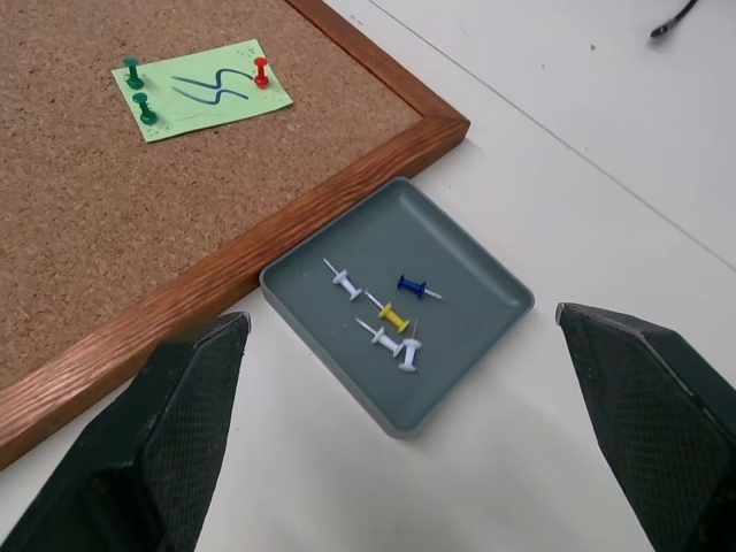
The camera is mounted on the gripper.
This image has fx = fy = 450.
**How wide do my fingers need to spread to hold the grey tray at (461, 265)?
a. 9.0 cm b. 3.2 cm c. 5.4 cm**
a

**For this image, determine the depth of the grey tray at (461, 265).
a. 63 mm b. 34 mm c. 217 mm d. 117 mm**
c

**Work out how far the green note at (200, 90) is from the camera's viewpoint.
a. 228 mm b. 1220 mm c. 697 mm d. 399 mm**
a

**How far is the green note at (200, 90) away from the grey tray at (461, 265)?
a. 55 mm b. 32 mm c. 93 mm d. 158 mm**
d

